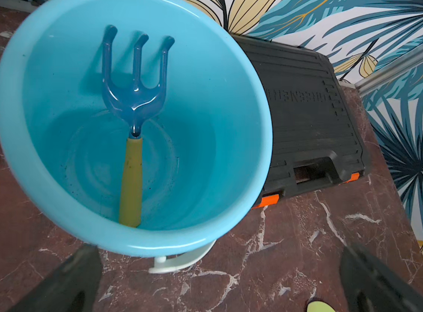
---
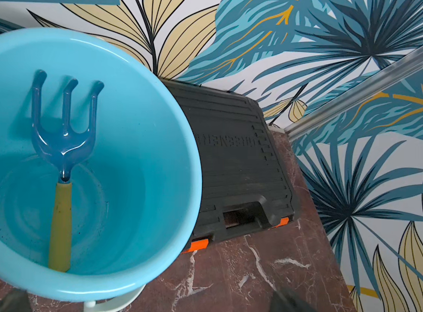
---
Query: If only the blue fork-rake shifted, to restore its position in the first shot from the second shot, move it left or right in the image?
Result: Right.
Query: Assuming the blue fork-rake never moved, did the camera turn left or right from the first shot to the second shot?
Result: Right.
